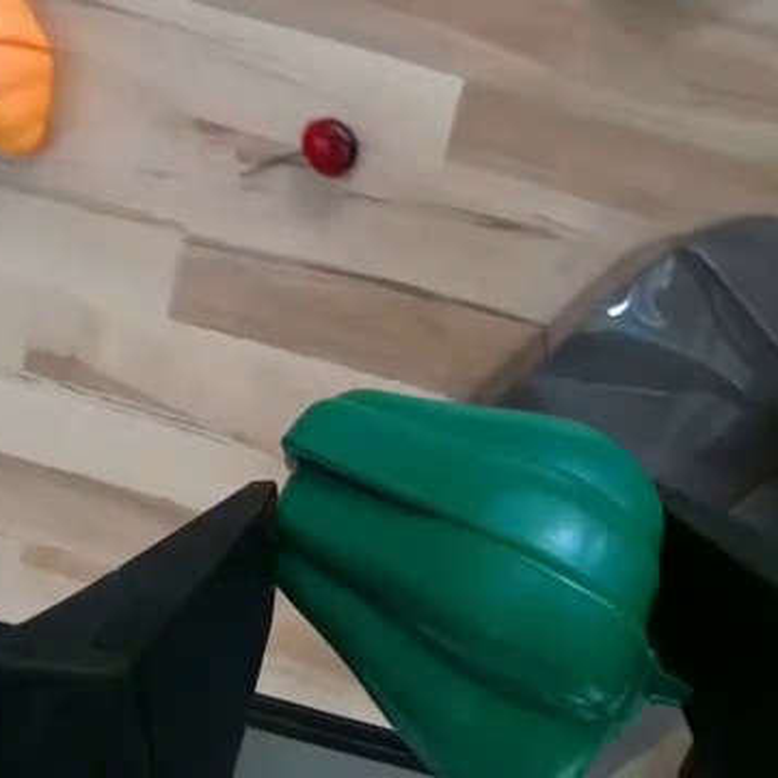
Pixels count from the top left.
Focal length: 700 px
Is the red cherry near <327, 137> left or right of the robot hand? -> Hmm, left.
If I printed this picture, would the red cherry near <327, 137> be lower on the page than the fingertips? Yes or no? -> No.
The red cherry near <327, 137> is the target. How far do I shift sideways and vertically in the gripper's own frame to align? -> Go 38 mm left and 52 mm up.
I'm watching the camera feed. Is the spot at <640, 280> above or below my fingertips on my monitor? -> In the photo, the spot at <640, 280> is above the fingertips.
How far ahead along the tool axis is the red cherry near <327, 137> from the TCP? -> About 202 mm, forward only.
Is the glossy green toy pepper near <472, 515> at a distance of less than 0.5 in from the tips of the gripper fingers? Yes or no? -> No
